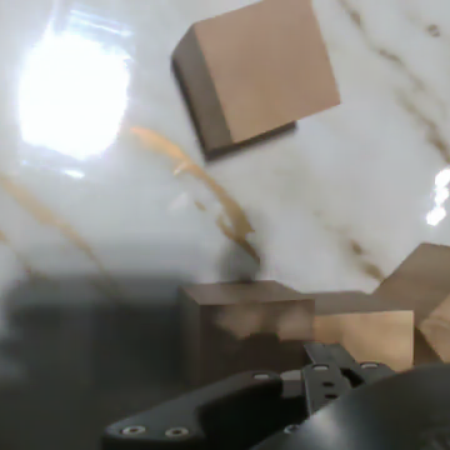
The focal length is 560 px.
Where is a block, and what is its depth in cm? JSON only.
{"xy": [251, 64], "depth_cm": 26.3}
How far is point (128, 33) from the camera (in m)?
0.306
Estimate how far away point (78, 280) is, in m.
0.309
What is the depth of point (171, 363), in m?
0.326
